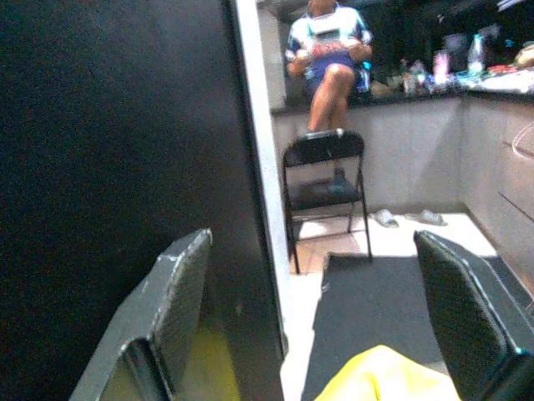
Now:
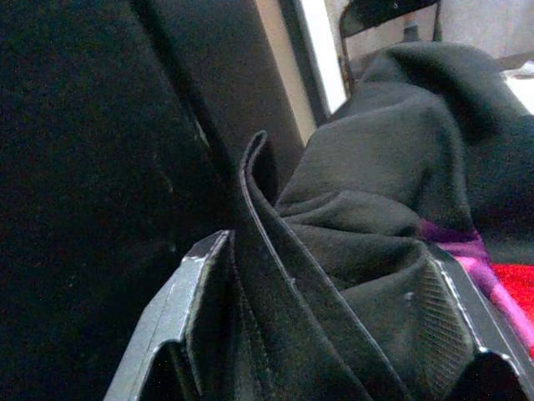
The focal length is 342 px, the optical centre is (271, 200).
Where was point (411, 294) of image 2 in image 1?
out of view
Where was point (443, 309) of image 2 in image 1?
out of view
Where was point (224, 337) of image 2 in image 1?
out of view
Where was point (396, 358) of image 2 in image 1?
out of view
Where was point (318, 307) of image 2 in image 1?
out of view
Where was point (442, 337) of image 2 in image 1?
out of view
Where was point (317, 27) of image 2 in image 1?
[265, 157]
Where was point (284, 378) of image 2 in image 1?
out of view
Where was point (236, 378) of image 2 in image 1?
out of view
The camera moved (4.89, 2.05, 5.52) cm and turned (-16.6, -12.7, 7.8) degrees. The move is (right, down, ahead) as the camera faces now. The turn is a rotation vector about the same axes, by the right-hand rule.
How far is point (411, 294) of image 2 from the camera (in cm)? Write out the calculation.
Same point in image 1: out of view, so can't triangulate
Estimated depth ≈ 8.7 cm
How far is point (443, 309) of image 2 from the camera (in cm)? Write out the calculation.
Same point in image 1: out of view, so can't triangulate
Estimated depth ≈ 7.6 cm
